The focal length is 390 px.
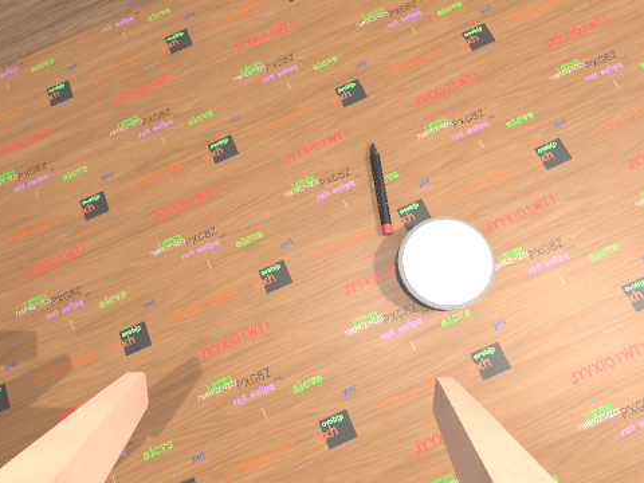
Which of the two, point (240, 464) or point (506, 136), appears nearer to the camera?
point (240, 464)

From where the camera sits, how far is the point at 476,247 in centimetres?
35.4

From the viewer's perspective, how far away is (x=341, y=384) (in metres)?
0.370

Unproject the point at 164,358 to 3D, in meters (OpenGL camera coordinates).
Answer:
(-0.156, -0.116, -0.385)

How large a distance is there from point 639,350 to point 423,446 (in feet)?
0.696

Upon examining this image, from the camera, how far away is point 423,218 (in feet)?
1.309

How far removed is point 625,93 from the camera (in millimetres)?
414

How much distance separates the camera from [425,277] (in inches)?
13.84

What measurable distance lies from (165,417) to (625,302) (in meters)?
0.444

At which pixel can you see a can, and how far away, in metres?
(444, 264), 0.353 metres

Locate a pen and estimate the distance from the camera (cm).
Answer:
(380, 191), 39.7 cm

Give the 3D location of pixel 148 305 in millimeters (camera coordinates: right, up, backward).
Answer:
(-178, -65, -398)

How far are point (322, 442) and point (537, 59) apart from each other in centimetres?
44.9

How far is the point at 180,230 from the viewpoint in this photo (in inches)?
16.26

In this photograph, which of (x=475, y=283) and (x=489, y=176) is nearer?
(x=475, y=283)

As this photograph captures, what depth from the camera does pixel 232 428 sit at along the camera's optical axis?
0.367m

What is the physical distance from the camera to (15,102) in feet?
1.512

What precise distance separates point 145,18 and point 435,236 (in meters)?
0.431
